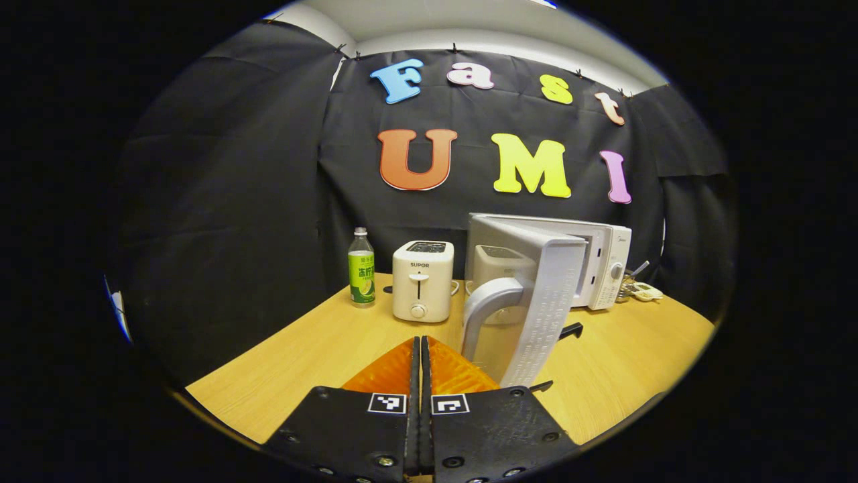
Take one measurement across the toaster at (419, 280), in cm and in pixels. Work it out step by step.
True size ~ 11.0 cm
Endpoints: (392, 279), (451, 282)
Size in pixels = sqrt((451 - 392)**2 + (282 - 279)**2) = 59 px
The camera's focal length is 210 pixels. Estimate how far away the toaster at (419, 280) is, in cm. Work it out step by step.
Distance from the camera = focal length * true size / size in pixels = 210 * 11.0 / 59 = 39.2 cm
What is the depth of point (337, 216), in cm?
76.9
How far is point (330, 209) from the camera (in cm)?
76.1
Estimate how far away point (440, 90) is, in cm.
69.4
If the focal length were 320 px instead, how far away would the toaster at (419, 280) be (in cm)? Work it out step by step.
Distance from the camera = focal length * true size / size in pixels = 320 * 11.0 / 59 = 59.7 cm
